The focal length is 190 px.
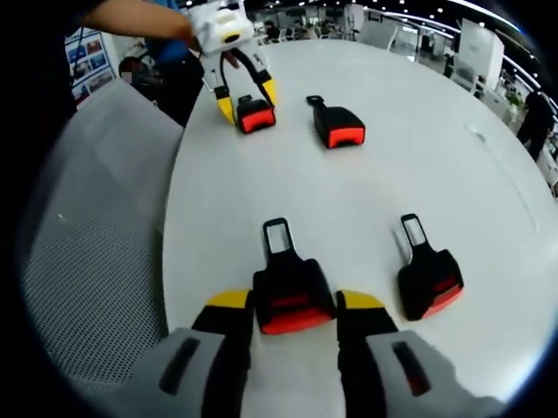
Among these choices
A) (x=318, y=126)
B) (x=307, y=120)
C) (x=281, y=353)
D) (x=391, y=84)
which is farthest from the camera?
(x=391, y=84)

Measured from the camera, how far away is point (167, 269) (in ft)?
0.505

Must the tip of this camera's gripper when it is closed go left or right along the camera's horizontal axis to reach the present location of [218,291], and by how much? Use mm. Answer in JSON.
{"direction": "left", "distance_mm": 61}

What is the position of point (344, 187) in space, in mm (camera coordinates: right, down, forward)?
(59, -26, 178)

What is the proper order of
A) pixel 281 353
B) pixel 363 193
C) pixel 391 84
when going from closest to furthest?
1. pixel 281 353
2. pixel 363 193
3. pixel 391 84

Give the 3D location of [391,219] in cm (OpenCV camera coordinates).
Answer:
(9.9, 0.5, 15.4)

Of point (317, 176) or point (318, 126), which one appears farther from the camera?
point (318, 126)

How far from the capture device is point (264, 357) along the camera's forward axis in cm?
10.8

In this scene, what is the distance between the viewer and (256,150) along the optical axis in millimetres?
224

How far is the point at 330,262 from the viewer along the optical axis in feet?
0.467

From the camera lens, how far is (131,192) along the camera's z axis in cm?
17.4

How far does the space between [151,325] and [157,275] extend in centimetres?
5.9

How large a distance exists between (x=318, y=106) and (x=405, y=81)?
39.5 cm

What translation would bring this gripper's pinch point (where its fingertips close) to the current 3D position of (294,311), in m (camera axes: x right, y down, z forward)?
(0.001, -0.003, -0.025)

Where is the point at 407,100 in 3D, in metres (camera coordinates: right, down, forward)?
(0.264, -0.247, 0.281)

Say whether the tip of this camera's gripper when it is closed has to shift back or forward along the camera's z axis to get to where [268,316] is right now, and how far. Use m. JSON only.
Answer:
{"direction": "back", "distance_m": 0.025}

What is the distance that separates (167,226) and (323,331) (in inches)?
7.47

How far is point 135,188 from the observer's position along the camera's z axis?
18.3 centimetres

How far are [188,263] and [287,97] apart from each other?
322 mm

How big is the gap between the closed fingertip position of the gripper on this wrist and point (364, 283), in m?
0.058

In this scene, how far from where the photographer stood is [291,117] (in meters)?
0.258

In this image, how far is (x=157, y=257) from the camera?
0.579ft

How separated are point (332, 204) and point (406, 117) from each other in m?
0.243

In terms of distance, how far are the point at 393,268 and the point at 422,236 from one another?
0.047 metres

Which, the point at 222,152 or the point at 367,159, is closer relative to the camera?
the point at 367,159

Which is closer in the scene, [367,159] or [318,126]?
[367,159]

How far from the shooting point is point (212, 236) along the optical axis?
0.167 metres
